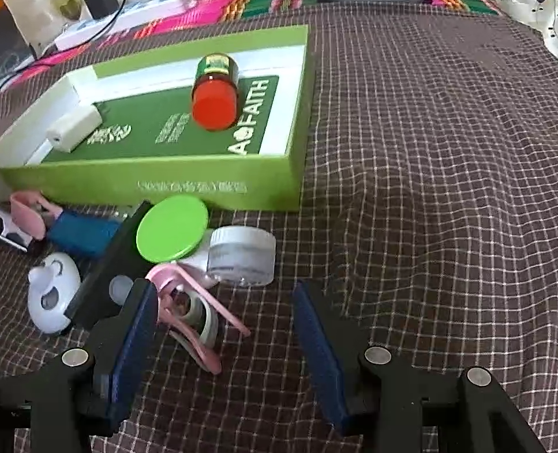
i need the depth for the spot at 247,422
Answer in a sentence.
The spot at 247,422 sits about 11.3 cm away.

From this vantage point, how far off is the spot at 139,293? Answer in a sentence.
I'd estimate 9.9 cm.

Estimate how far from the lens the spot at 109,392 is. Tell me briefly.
Roughly 6.5 cm from the viewpoint.

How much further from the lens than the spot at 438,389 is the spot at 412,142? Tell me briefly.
About 11.5 cm further away.

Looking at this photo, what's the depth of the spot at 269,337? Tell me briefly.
Close to 13.4 cm.

